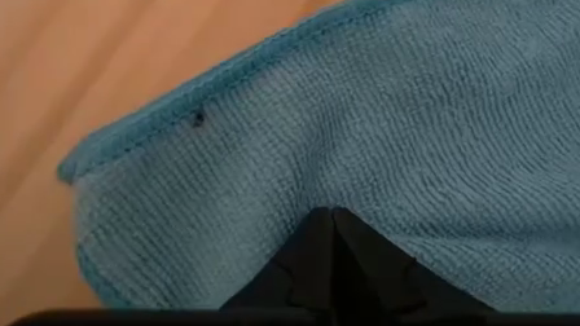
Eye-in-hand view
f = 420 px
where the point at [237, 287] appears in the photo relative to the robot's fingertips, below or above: below
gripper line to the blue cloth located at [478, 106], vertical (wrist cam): up: 3.0 cm
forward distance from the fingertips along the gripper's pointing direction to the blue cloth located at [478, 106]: 1.9 cm
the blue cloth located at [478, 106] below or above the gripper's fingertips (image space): above
